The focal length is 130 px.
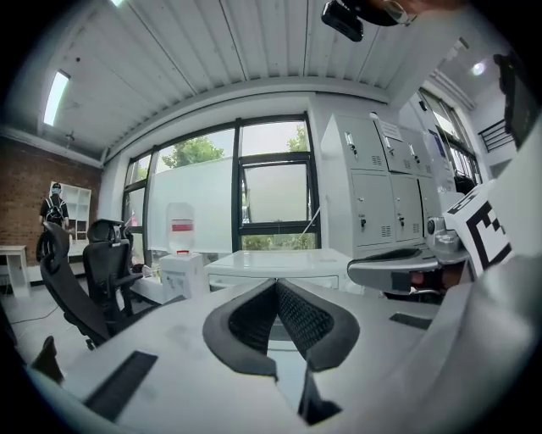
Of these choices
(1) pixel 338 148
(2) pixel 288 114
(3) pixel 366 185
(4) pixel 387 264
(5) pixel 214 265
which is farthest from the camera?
(2) pixel 288 114

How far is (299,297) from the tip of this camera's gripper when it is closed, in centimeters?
3.8

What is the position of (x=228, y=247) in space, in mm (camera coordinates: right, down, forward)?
(-545, 370, 1476)

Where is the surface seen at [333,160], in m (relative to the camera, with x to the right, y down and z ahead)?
(0.439, -0.411, 0.847)

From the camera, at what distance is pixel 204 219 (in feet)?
4.955

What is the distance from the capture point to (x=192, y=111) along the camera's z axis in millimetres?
1296

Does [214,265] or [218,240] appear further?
[218,240]

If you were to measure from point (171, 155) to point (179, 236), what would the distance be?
5.383 ft

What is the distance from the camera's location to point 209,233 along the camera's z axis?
1500 mm

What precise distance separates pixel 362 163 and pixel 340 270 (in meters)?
0.710

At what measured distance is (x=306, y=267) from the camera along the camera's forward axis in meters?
0.290

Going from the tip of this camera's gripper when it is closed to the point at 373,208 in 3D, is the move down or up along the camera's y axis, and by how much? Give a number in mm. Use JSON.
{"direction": "up", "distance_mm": 97}

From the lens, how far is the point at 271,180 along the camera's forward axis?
153.5 cm

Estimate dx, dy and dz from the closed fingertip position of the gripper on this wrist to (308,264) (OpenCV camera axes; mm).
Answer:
(83, 72, 204)

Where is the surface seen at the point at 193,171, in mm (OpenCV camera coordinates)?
(-1121, -631, 1575)

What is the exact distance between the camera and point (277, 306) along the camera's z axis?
0.095 m

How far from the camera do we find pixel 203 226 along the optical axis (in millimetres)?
1509

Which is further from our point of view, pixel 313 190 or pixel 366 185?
pixel 313 190

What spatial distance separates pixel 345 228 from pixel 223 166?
152.8cm

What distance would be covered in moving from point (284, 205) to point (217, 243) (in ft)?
3.111

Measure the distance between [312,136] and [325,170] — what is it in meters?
0.655

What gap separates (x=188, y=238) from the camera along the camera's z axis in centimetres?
98.5

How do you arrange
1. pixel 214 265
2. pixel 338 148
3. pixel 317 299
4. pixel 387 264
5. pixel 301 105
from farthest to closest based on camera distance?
1. pixel 301 105
2. pixel 338 148
3. pixel 214 265
4. pixel 387 264
5. pixel 317 299

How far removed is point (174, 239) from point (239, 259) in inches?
34.74

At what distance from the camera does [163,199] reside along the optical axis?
1.592 meters

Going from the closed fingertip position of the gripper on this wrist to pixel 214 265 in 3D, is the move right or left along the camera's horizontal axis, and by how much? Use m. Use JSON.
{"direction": "left", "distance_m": 0.165}

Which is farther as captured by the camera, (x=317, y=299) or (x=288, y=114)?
(x=288, y=114)
